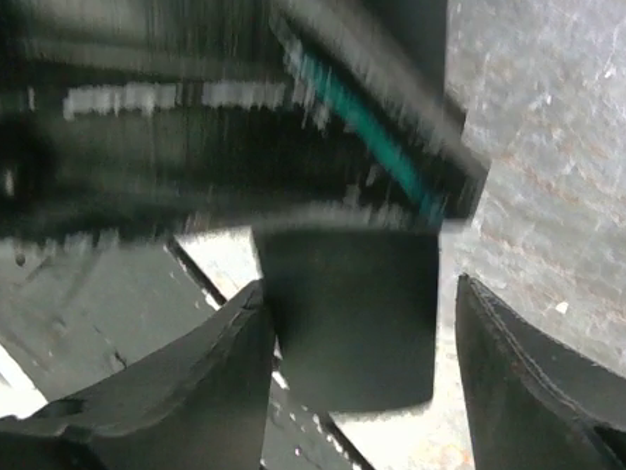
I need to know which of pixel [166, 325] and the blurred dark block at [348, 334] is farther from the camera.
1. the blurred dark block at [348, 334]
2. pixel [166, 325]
2
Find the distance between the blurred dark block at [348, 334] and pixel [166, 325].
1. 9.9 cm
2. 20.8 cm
2
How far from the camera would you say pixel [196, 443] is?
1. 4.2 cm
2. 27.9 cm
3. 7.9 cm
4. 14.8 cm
3
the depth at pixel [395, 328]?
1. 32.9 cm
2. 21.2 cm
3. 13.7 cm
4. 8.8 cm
3
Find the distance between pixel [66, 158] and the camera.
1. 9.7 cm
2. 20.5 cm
1
